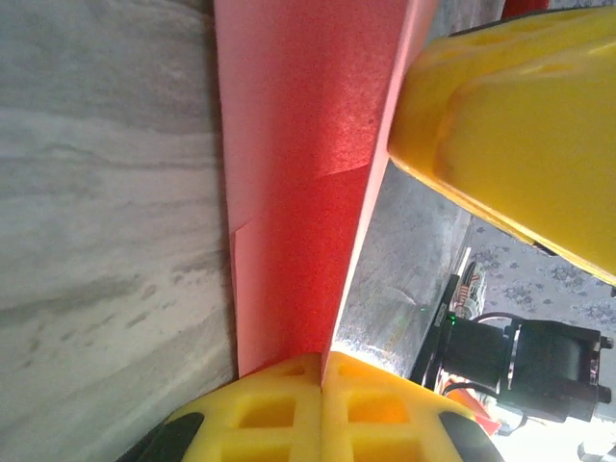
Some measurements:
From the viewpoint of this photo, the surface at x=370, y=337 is 172 mm away.
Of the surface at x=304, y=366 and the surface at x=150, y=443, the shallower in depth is the surface at x=150, y=443.
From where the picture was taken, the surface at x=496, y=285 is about 677 mm away.
